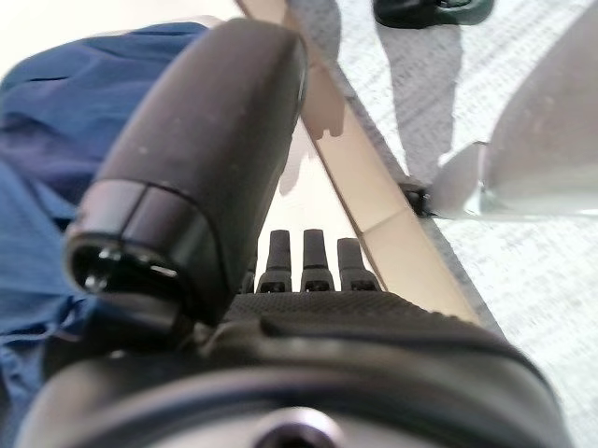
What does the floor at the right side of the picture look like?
Light grey with a mottled, carpet-like texture
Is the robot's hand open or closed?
Open, with its fingers extended
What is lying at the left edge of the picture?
It is a piece of dark blue fabric that looks like a garment.
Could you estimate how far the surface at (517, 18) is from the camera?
47.1 centimeters.
